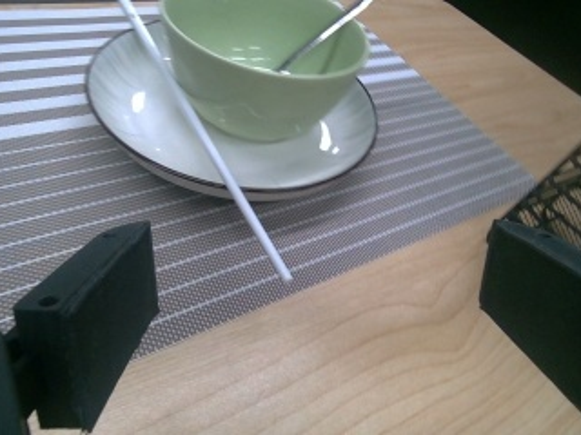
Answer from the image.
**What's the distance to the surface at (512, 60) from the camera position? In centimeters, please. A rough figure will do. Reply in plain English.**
The range from the camera to the surface at (512, 60) is 45cm.

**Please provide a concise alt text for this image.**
A green bowl sits on a dark-rimmed plate with a thin white stick leaning across it, viewed between two black gripper fingers.

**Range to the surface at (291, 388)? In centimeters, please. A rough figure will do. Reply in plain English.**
Measured from the camera, the surface at (291, 388) is 17cm away.

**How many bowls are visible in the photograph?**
One bowl

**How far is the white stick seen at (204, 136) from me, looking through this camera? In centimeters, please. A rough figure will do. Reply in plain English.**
The estimated depth of the white stick seen at (204, 136) from the camera is 20cm.

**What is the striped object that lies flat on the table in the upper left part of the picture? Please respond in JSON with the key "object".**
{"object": "placemat"}

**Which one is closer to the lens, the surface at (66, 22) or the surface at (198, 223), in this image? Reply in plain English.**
Comparing the surface at (66, 22) and the surface at (198, 223), the smaller distance from the camera belongs to the surface at (198, 223).

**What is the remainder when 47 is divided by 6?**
The remainder when 47 is divided by 6 is 5.

